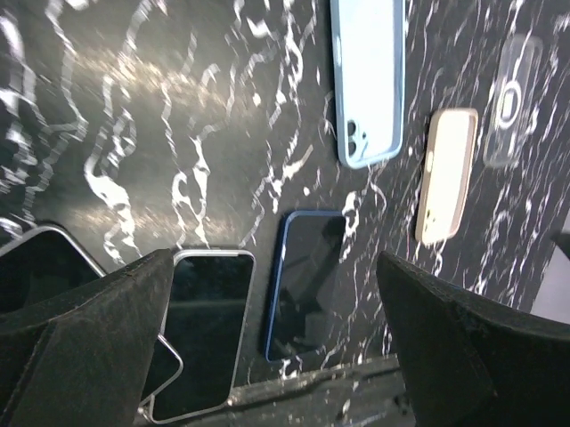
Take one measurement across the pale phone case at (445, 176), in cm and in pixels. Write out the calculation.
True size ≈ 15.9 cm
Edges: (436, 241), (456, 108)
Apparent size = √((456 - 436)² + (241 - 108)²) = 134 px
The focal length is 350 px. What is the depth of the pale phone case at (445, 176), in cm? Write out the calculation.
Distance from the camera = focal length · true size / apparent size = 350 · 15.9 / 134 = 41.5 cm
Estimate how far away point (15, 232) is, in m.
0.20
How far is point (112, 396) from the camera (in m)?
0.10
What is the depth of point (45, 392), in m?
0.07
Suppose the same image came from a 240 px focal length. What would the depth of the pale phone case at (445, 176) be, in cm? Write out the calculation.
Distance from the camera = focal length · true size / apparent size = 240 · 15.9 / 134 = 28.5 cm
